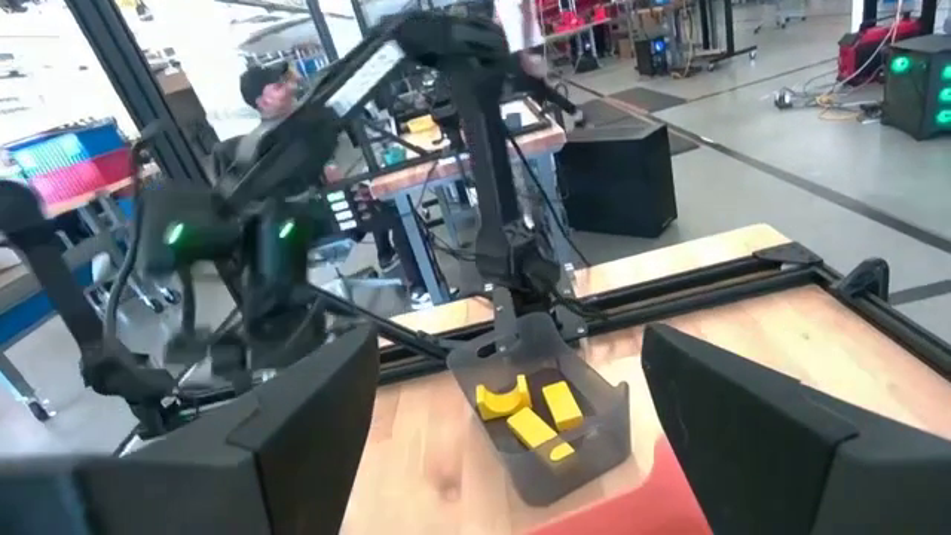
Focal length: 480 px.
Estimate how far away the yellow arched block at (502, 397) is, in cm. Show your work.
Real span ≈ 6.0 cm
Edges: (478, 404), (528, 391)
Apparent span = √((528 - 478)² + (404 - 391)²) = 52 px
Distance = focal length × real span / apparent span = 480 × 6.0 / 52 = 55.4 cm
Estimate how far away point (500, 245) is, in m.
0.587
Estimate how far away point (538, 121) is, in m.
1.952
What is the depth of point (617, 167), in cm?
247.8
